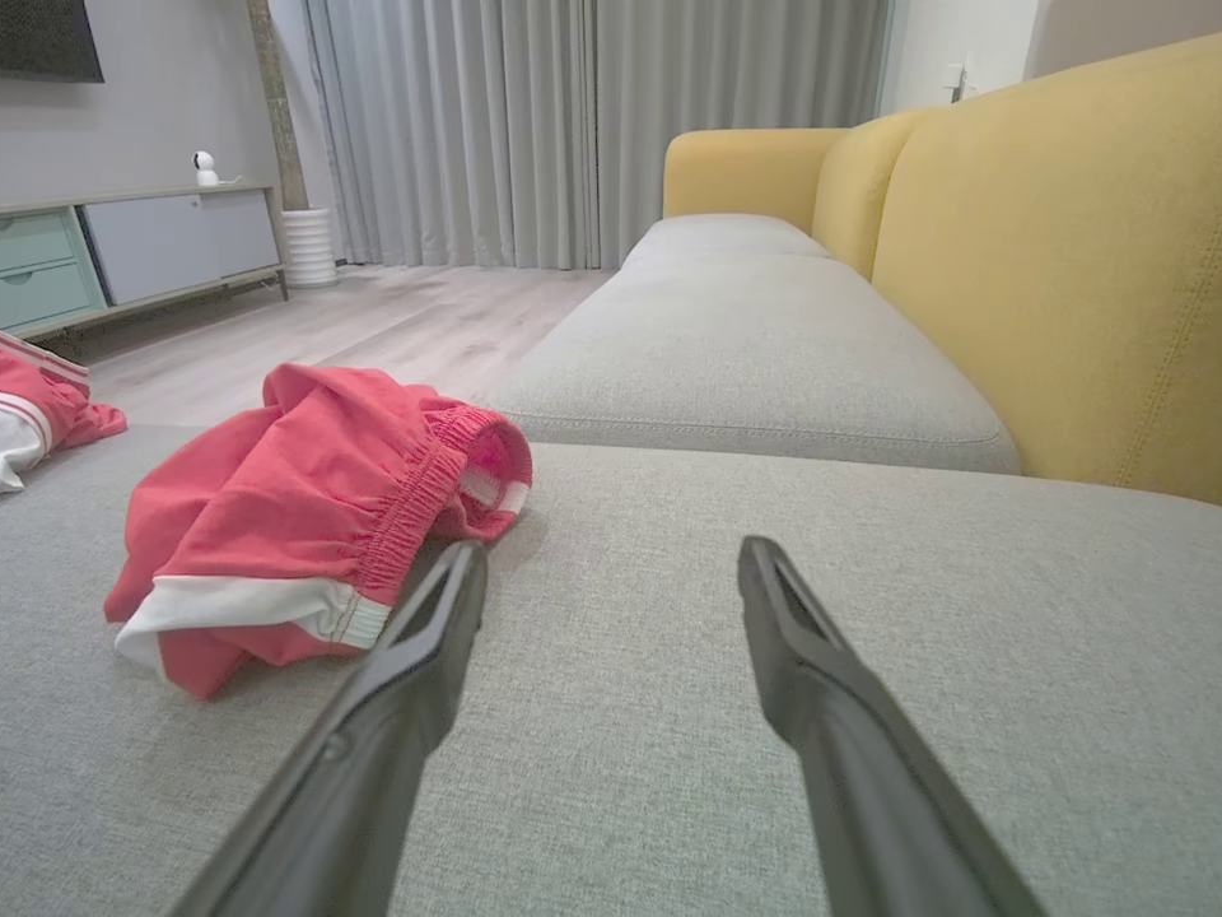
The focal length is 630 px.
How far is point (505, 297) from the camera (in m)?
2.924
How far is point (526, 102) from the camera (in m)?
3.349
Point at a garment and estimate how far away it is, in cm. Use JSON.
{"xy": [281, 517], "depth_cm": 22.2}
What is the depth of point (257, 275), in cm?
271.8
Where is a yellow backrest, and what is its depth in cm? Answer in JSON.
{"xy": [1147, 252], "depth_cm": 48.6}
